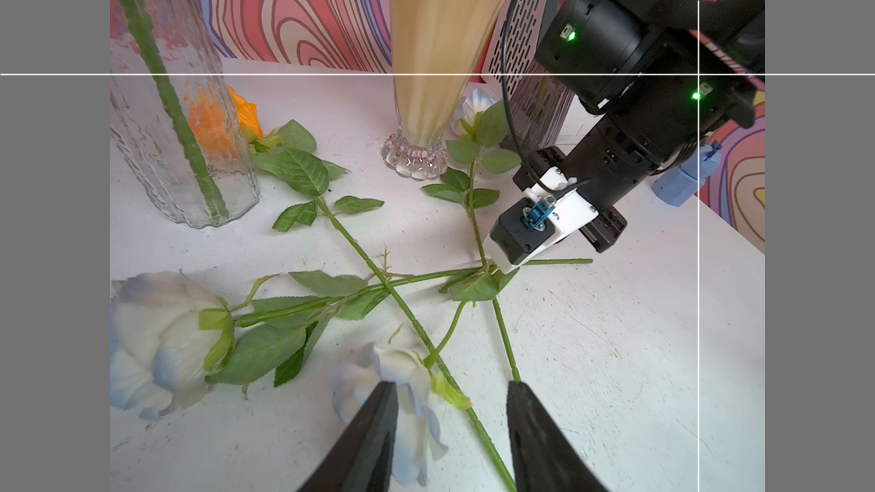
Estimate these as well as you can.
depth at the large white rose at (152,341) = 14.7 centimetres
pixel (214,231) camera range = 25.2 centimetres
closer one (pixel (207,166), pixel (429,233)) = Pixel (207,166)
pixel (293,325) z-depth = 20.4 centimetres
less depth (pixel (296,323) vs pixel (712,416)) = Pixel (296,323)
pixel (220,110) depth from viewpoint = 20.9 centimetres
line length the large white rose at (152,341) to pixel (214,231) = 13.0 centimetres
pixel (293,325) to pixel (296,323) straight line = 0.2 centimetres
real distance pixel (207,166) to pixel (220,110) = 4.1 centimetres
